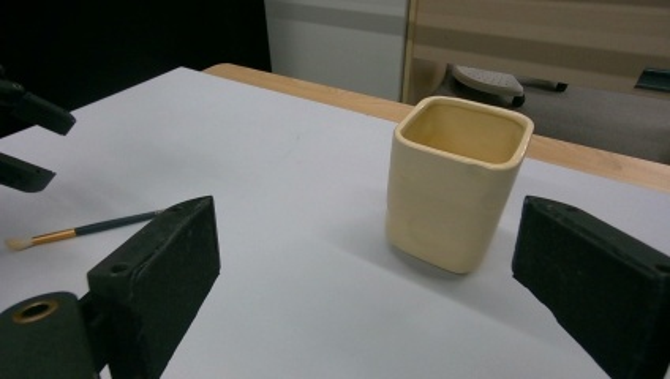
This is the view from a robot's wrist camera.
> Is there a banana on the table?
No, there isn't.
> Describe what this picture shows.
A cream-coloured, square-sided cup stands on a white tabletop between dark gripper fingers, with a paintbrush lying to the left and another dark gripper-like part at the left edge.
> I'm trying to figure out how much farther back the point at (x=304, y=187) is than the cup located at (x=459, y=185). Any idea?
by 14.8 centimetres
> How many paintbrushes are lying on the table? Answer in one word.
One
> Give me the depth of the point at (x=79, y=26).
108.9 centimetres, roughly.
